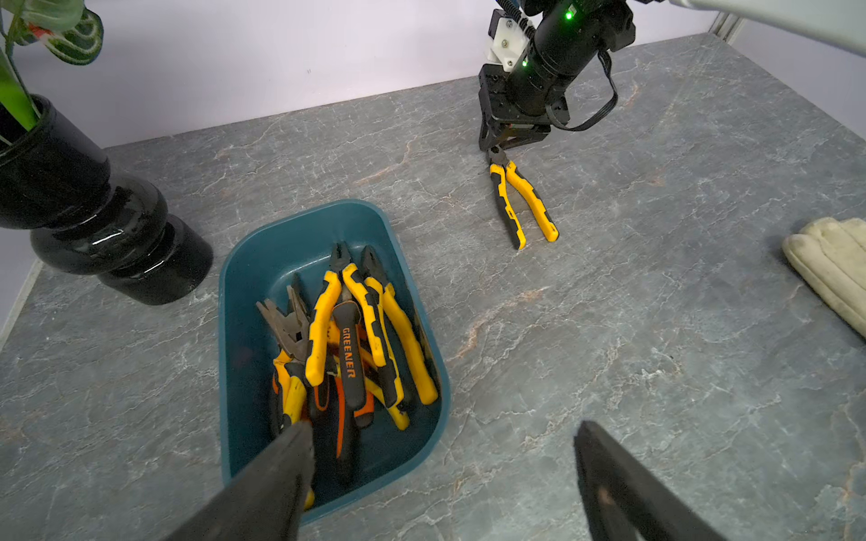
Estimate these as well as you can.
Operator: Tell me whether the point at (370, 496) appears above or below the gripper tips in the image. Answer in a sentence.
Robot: In the image, the point at (370, 496) is below the gripper tips.
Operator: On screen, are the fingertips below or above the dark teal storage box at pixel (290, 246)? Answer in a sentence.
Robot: In the image, the fingertips are below the dark teal storage box at pixel (290, 246).
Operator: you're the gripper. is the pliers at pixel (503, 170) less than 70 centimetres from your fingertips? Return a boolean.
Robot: true
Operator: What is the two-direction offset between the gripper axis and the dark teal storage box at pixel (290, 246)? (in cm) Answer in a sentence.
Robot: The gripper should go 16.0 centimetres left and 4.4 centimetres down.
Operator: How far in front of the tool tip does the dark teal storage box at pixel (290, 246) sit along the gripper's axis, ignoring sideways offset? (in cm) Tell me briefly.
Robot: Close to 24.4 centimetres.
